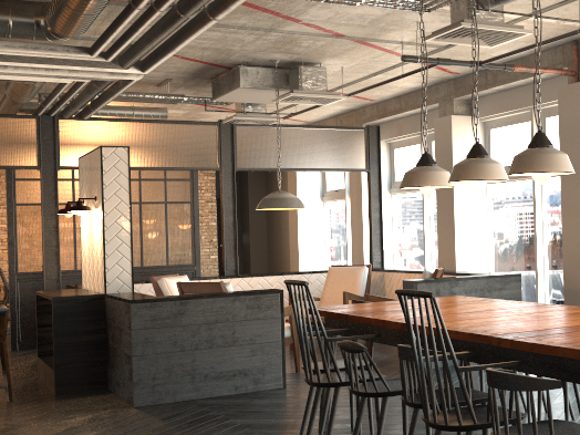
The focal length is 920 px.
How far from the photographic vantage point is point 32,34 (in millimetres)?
7418

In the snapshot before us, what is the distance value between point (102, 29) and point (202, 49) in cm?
108

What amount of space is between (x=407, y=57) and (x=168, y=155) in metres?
4.78

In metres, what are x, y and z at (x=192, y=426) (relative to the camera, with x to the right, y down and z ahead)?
(-0.62, 1.42, 6.73)

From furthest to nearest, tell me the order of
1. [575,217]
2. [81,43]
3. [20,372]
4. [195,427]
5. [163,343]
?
[20,372]
[81,43]
[575,217]
[163,343]
[195,427]

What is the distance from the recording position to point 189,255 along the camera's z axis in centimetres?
1322

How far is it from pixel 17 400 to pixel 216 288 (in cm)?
178

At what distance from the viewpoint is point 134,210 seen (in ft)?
42.7

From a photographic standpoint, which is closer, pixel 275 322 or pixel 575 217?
pixel 275 322

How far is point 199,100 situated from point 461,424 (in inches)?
324

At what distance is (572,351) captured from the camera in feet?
11.5

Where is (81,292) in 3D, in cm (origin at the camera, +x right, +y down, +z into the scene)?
(-177, 68, 921)

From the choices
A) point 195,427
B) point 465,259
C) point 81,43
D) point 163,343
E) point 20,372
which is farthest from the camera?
point 465,259

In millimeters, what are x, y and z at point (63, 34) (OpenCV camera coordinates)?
(-1521, -1295, 7310)

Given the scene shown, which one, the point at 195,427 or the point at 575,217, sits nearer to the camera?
the point at 195,427

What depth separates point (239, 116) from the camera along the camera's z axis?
11901mm

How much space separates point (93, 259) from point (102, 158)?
1.05 m

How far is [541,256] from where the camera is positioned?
397 inches

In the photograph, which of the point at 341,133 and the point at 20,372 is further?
the point at 341,133

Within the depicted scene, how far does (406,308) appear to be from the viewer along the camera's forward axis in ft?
13.0

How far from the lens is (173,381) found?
7790 millimetres

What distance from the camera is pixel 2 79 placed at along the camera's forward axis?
9.08m

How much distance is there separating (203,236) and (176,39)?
10.0 m
